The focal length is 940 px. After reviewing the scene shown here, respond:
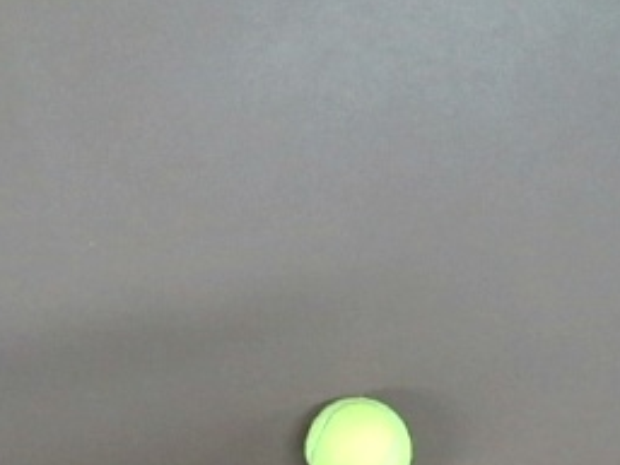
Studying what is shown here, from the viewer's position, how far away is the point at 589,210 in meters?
0.607

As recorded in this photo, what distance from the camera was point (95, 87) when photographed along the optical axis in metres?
0.601

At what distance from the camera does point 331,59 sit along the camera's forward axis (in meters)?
0.599

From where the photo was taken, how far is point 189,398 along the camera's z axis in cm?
61.8

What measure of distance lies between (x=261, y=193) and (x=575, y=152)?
0.200 metres

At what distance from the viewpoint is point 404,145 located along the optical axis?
60.4cm

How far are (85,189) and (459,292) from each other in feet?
0.820

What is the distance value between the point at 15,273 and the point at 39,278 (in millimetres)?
16

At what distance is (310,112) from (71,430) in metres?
0.264

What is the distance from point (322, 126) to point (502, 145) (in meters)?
0.115

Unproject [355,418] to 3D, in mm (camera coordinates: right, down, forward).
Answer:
(28, 115, 570)

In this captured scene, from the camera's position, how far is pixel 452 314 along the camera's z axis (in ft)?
2.011

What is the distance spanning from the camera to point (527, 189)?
60.6 cm

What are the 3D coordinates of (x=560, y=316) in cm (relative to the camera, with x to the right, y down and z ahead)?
(16.5, 5.6, 61.3)

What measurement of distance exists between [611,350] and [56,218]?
373 mm

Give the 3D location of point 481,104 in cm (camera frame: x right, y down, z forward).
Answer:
(10.7, -7.8, 60.2)

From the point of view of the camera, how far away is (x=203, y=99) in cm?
60.1

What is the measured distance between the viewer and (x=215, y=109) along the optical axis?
602mm
